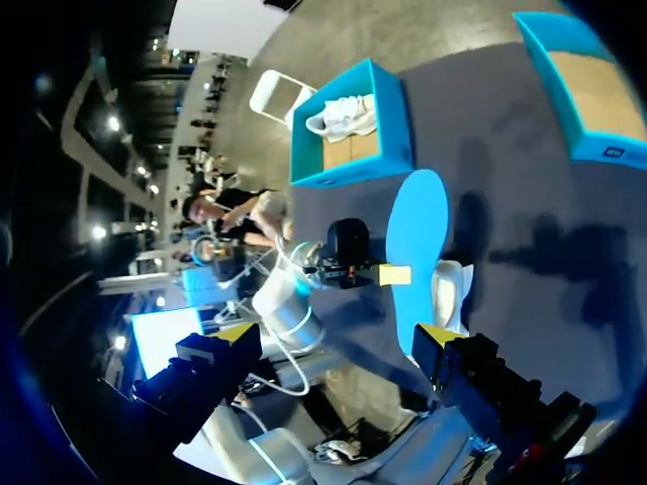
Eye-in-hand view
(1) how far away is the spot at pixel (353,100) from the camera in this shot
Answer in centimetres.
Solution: ~48.2 centimetres
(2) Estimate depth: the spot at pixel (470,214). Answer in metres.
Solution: ~0.401 metres
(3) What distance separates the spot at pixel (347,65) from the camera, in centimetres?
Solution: ~157.9 centimetres
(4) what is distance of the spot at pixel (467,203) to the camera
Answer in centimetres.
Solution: ~40.3 centimetres
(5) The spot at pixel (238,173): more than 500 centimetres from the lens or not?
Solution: nope
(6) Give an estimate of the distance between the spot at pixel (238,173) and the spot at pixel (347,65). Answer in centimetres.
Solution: ~324.9 centimetres
